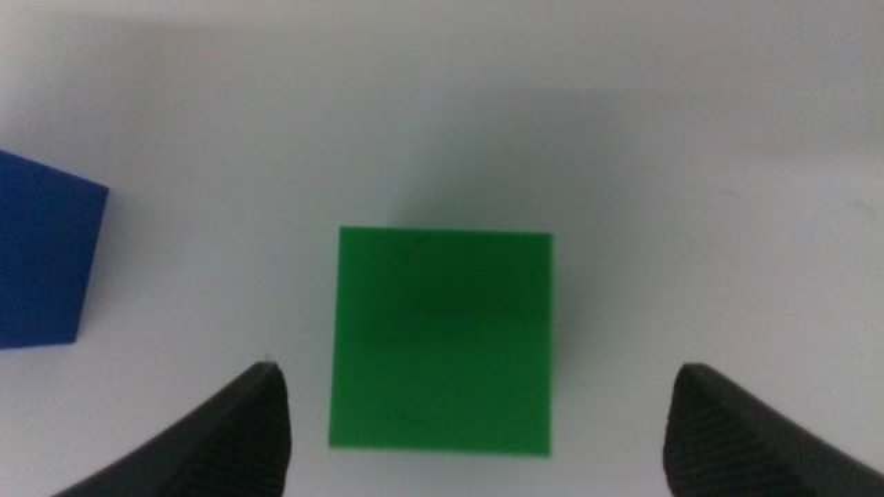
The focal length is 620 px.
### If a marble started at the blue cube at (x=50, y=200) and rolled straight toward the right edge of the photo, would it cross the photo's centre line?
yes

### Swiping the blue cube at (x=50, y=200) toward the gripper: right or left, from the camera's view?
right

